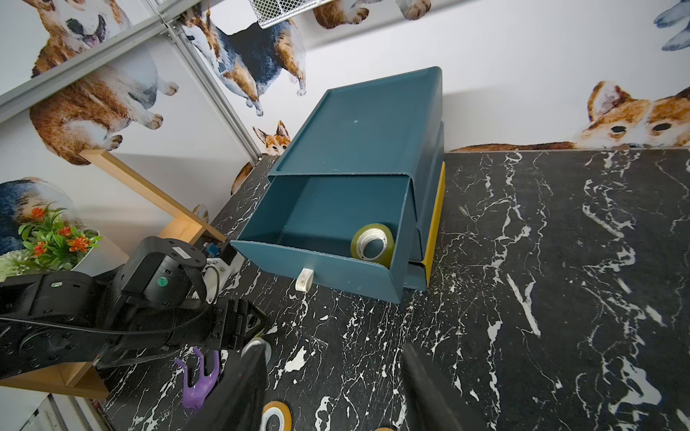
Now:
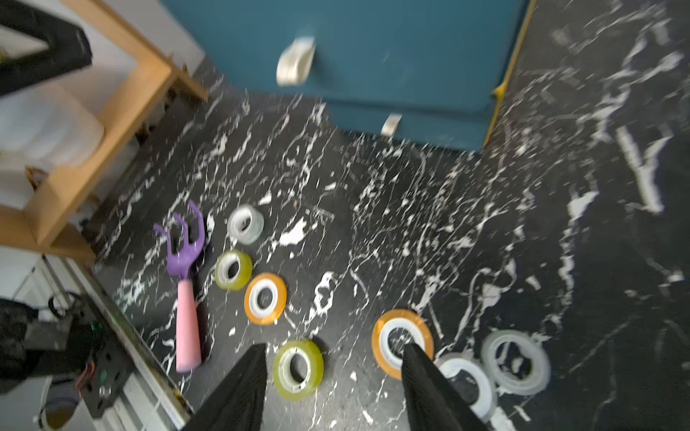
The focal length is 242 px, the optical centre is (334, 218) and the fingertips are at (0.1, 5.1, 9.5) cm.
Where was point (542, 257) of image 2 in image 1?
[476, 373]
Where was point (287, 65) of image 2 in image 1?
[301, 284]
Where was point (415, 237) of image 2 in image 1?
[390, 360]
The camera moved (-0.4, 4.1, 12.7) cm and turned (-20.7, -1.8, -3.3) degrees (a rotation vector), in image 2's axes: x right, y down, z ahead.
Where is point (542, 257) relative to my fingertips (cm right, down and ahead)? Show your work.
Same point in image 1: (476, 373)
Lens distortion: small
Corrected for the turn = (476, 373) rotated by (20.7, 1.8, 3.3) degrees = (459, 277)
Parallax in x = 459 - 542 = -83 px
Pixels from centre = 459 - 334 = 125 px
Depth = (focal length * move right - pixels from centre * move ahead) / parallax = (242 * (-0.4) - 125 * 12.7) / (-83) = (-96.8 - 1587.5) / (-83) = -1684.3 / (-83) = 20.3 cm
Right of the camera ~ 17.5 cm
Down from the camera ~ 3.1 cm
From the fingertips = (right, down, depth) - fingertips = (17.5, 3.1, 20.3) - (0.1, 5.1, 9.5) = (17.4, -2.0, 10.8) cm
Would the fingertips close on that exact spot? no
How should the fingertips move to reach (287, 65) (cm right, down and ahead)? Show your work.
Same point in image 1: (301, 284)
Lens distortion: small, but non-square pixels can throw off triangulation
Depth ~ 12.2 cm
Right of the camera ~ -2.4 cm
Down from the camera ~ -7.2 cm
From the fingertips = (right, down, depth) - fingertips = (-2.4, -7.2, 12.2) - (0.1, 5.1, 9.5) = (-2.5, -12.3, 2.7) cm
Would the fingertips close on that exact spot? no
